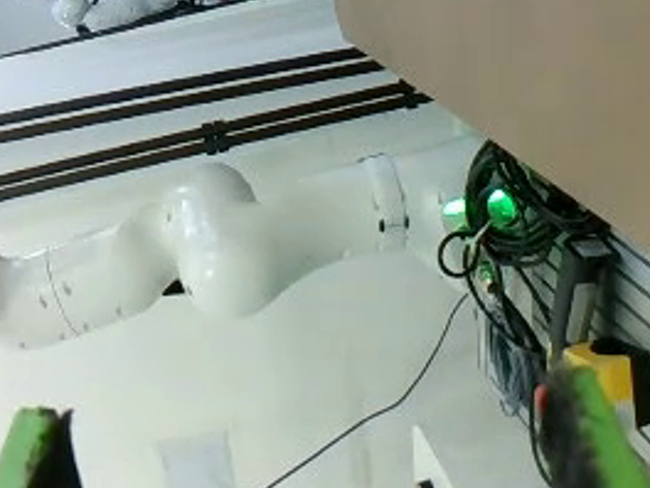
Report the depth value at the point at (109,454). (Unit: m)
2.2 meters
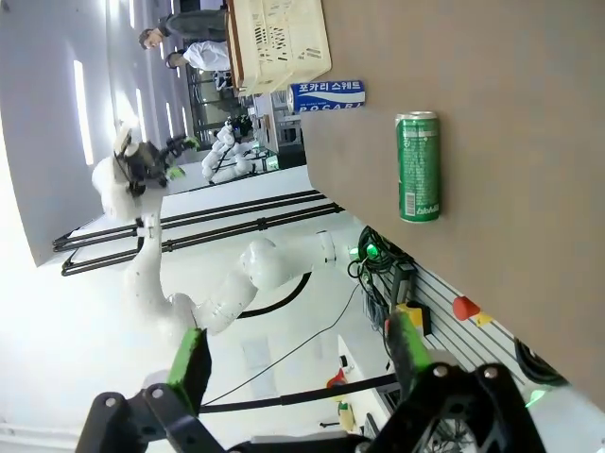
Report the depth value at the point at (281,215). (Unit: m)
1.7 meters
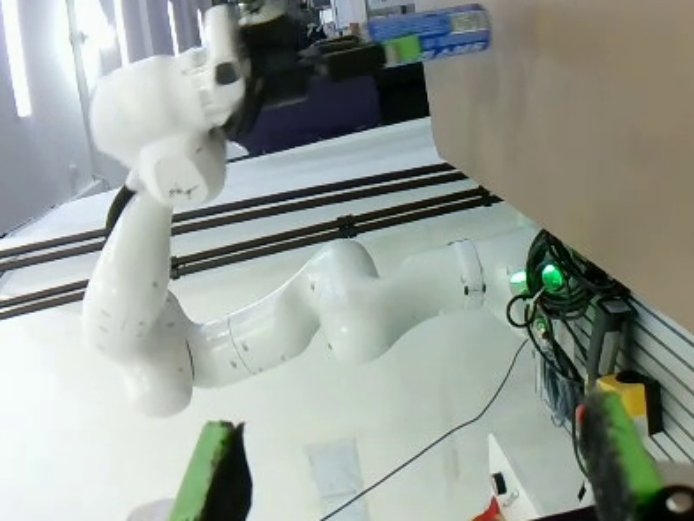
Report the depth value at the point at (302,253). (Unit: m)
1.8 meters
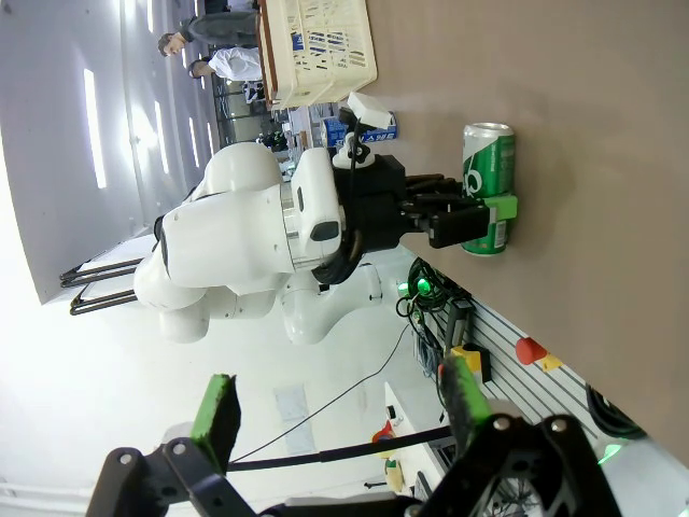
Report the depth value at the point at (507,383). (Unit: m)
0.7 meters
